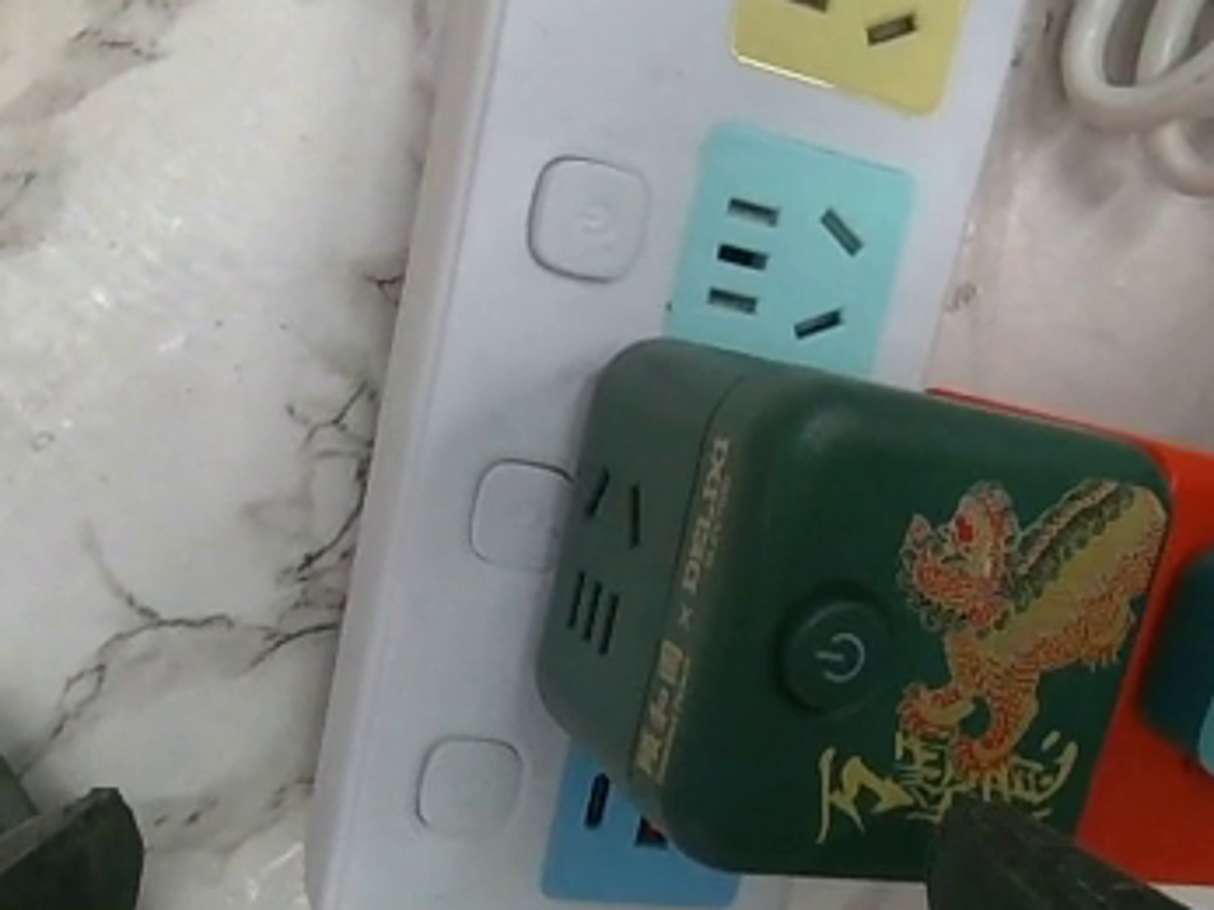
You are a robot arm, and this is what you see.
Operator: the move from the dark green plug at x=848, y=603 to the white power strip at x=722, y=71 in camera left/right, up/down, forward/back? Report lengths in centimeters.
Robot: 1.0 centimetres left / 7.5 centimetres up / 4.1 centimetres forward
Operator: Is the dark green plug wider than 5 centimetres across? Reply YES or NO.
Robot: YES
